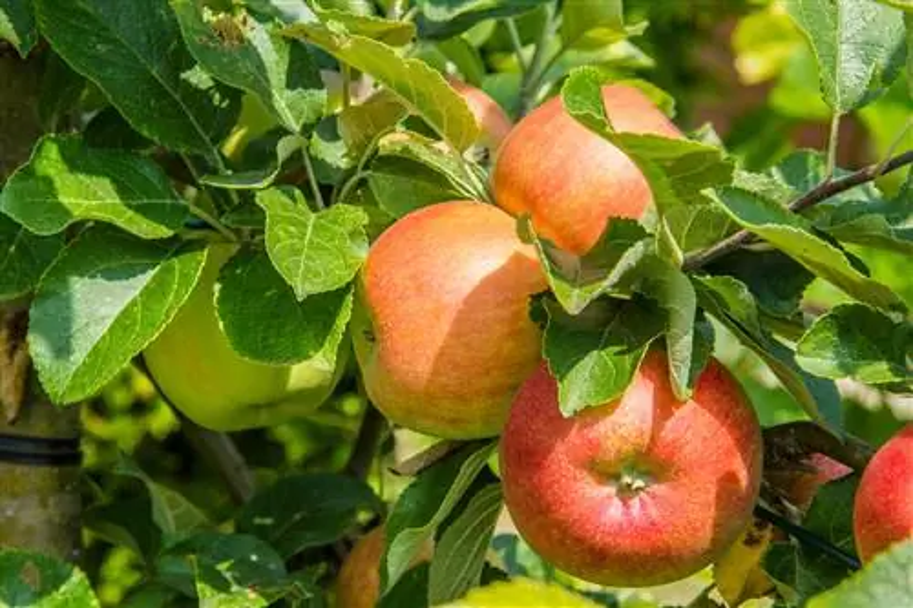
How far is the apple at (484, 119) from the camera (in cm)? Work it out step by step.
Edge pixels: (463, 82), (490, 151)
Physical size ≈ 2.5 cm
Size in pixels = √((490 − 463)² + (151 − 82)²) = 74 px
Focal length ≈ 3940 px
Distance = focal length × physical size ÷ size in pixels = 3940 × 2.5 ÷ 74 = 133.1 cm
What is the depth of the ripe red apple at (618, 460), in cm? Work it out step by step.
Edge pixels: (499, 465), (762, 465)
Physical size ≈ 7.9 cm
Size in pixels = 762 − 499 = 263 px
Distance = focal length × physical size ÷ size in pixels = 3940 × 7.9 ÷ 263 = 118.3 cm
